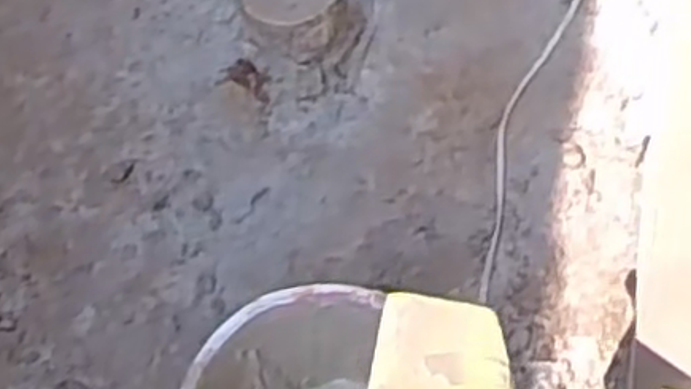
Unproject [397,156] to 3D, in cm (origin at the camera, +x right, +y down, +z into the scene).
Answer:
(6.0, -4.3, 123.1)

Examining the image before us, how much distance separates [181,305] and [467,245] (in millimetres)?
315

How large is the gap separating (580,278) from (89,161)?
1.960 feet

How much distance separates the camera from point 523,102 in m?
1.245

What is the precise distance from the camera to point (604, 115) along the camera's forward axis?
3.827 ft

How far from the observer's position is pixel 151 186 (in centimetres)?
127.7

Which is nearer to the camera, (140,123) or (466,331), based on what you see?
(466,331)

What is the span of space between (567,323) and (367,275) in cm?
22.8

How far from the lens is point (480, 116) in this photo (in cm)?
124.7

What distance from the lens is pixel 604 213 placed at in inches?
43.29

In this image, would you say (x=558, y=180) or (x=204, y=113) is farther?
(x=204, y=113)

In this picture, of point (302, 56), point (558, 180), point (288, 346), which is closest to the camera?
point (288, 346)

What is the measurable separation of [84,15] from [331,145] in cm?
42.6

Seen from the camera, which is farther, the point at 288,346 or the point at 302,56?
the point at 302,56

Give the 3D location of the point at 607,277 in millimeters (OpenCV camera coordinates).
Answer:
(259, 82, 1059)

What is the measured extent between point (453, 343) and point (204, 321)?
627mm

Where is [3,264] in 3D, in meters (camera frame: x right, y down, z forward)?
(-0.379, 0.077, 1.238)

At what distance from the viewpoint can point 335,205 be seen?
1216 millimetres

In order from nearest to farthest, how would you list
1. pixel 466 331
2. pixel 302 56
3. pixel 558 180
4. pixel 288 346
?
1. pixel 466 331
2. pixel 288 346
3. pixel 558 180
4. pixel 302 56

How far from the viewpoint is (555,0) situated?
132.1 cm

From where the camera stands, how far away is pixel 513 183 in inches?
46.18

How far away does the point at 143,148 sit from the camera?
1.314m

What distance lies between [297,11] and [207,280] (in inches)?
12.89
